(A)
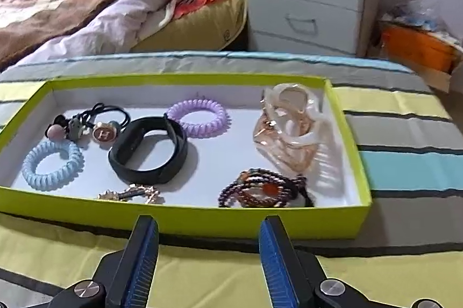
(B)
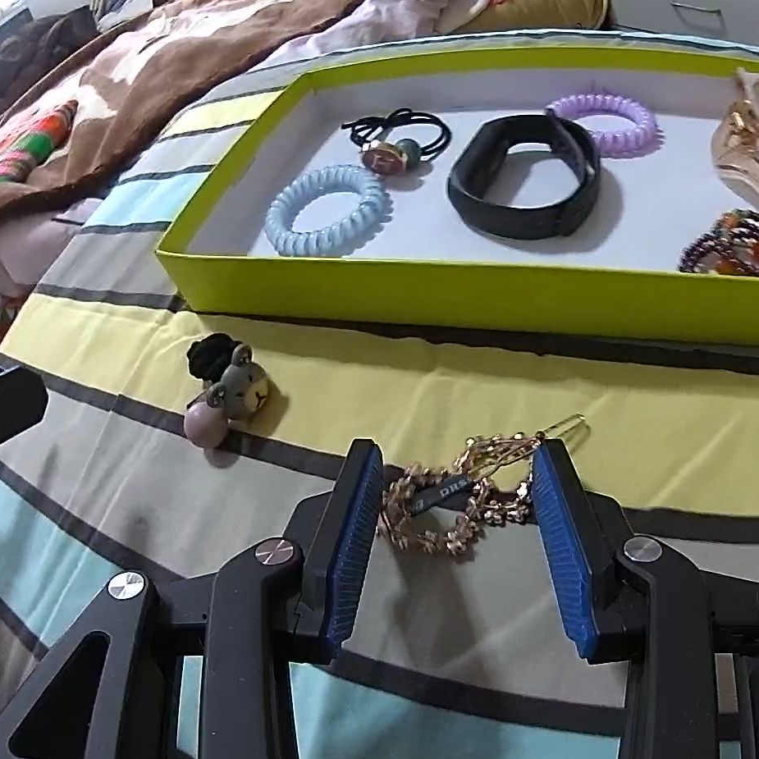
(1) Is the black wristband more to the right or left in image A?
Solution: left
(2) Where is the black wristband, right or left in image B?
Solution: right
